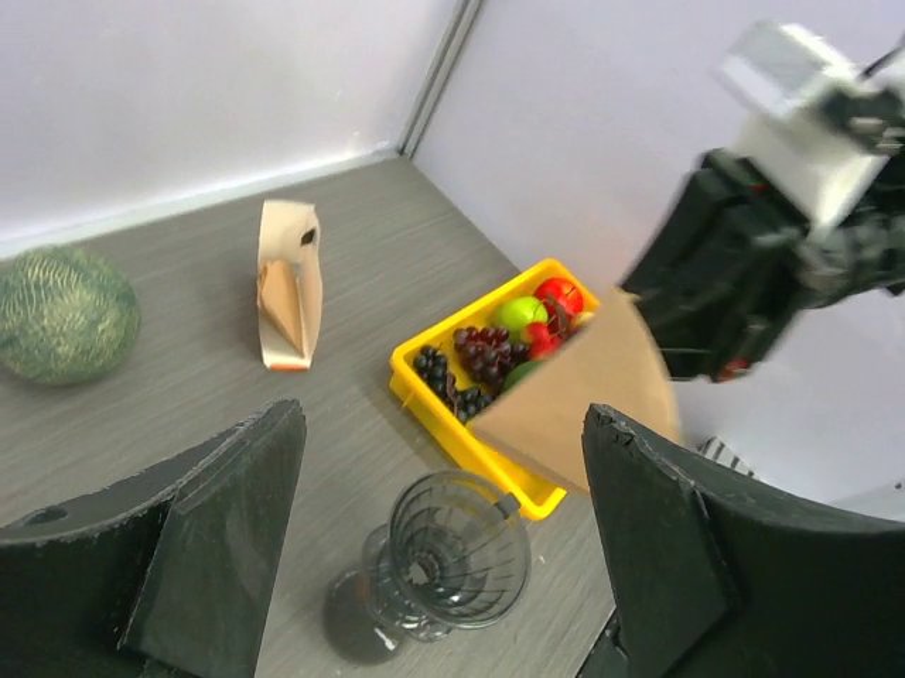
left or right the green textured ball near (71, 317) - left
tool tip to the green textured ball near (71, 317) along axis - 22.4 centimetres
